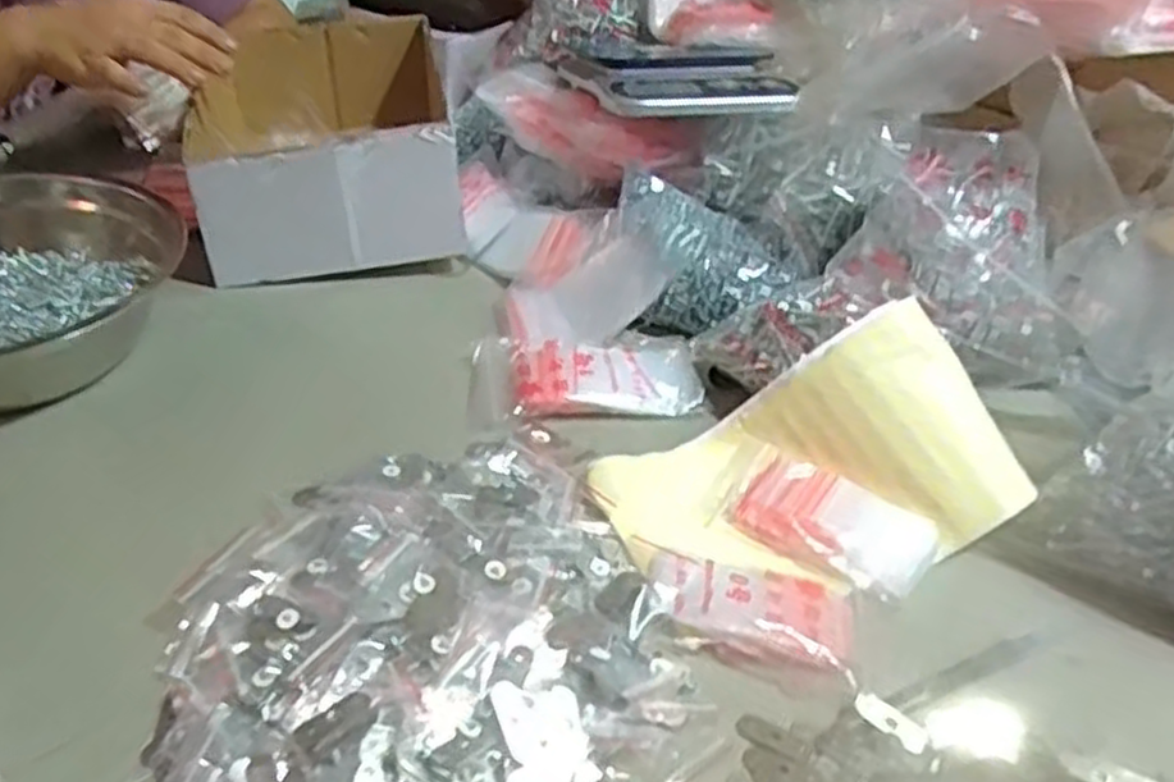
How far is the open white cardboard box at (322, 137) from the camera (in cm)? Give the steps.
Endpoints: (185, 171), (450, 129)
Real span ≈ 22.1 cm
Apparent span = √((450 - 185)² + (171 - 129)²) = 268 px
Focal length ≈ 960 px
Distance from the camera = focal length × real span / apparent span = 960 × 22.1 / 268 = 79.2 cm
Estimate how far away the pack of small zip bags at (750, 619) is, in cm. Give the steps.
Endpoints: (646, 572), (853, 635)
Real span ≈ 10.4 cm
Apparent span = √((853 - 646)² + (635 - 572)²) = 216 px
Distance from the camera = focal length × real span / apparent span = 960 × 10.4 / 216 = 46.2 cm
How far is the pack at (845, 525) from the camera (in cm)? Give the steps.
Endpoints: (744, 481), (925, 572)
Real span ≈ 10.8 cm
Apparent span = √((925 - 744)² + (572 - 481)²) = 203 px
Distance from the camera = focal length × real span / apparent span = 960 × 10.8 / 203 = 51.1 cm
